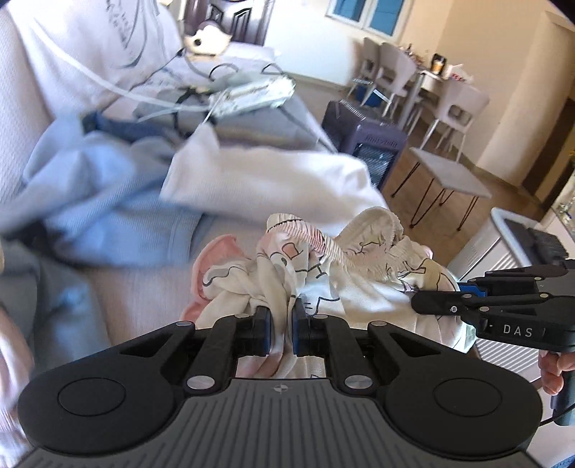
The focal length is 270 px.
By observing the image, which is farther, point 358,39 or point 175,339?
point 358,39

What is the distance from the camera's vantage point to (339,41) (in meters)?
2.591

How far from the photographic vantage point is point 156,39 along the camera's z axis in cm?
80.5

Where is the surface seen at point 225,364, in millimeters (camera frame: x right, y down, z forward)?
(-15, 34, 68)

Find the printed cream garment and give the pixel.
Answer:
(352, 284)

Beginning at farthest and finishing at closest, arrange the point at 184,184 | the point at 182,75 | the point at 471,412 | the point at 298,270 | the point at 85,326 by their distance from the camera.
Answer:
the point at 182,75
the point at 184,184
the point at 85,326
the point at 298,270
the point at 471,412

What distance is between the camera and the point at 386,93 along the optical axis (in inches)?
91.50

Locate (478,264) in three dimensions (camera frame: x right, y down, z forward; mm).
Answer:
(546, 64, 585)

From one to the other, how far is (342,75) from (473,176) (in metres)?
2.481

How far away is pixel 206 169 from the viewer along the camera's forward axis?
29.9cm

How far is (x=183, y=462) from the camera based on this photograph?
35mm

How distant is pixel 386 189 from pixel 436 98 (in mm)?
1499

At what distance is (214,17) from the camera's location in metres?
2.359

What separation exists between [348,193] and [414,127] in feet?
8.884

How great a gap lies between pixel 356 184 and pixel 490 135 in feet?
9.559

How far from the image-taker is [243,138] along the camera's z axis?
0.506 metres

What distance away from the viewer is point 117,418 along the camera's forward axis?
4.2 centimetres

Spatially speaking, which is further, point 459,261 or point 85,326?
point 459,261
